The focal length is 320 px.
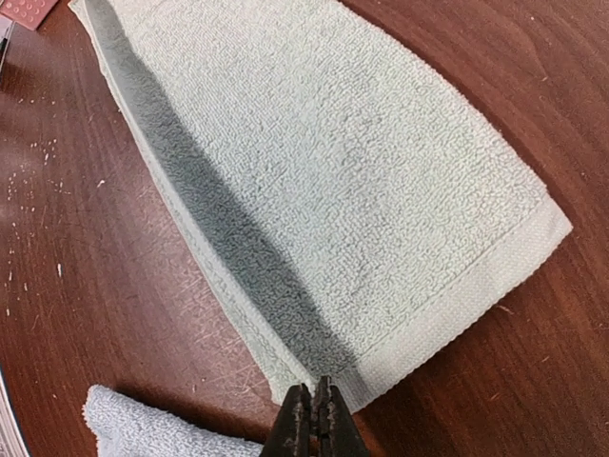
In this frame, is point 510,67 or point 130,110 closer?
point 510,67

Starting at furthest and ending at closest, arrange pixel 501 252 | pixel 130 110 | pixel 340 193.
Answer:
pixel 130 110, pixel 340 193, pixel 501 252

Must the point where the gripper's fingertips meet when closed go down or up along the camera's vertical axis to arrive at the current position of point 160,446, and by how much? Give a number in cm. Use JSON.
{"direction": "down", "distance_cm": 3.8}

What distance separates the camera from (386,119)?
0.12 m

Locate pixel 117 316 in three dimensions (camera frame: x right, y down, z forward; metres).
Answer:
(-0.102, 0.048, 0.147)

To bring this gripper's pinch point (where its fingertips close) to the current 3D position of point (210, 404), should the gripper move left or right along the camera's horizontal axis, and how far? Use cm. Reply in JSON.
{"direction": "left", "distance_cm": 4.5}

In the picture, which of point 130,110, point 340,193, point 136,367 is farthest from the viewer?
point 130,110

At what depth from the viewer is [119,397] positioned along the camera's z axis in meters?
0.12

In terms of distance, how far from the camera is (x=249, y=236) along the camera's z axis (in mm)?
126

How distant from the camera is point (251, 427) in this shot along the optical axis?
116 millimetres

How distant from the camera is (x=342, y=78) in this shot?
0.404 ft

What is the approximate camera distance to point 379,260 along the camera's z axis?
10.9 cm

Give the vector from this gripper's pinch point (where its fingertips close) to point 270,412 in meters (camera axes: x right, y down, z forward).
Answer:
(-0.017, 0.020, 0.023)

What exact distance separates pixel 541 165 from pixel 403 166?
0.183ft

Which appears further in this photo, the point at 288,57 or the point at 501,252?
the point at 288,57

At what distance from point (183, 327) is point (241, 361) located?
3.2cm

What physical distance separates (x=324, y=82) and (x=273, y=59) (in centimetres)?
3.1

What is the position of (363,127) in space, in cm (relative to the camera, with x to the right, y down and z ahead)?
(2.1, -3.8, 11.7)

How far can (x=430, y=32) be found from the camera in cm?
12.1

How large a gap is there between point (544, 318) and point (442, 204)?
57 mm

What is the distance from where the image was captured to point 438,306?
100 millimetres

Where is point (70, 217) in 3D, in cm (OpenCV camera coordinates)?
(-15.8, -0.6, 17.4)

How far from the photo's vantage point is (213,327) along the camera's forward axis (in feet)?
0.42

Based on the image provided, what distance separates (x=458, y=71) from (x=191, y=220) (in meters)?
0.13

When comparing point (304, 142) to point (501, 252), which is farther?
point (304, 142)

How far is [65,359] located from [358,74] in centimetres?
23.8

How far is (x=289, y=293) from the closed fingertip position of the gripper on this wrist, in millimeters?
40
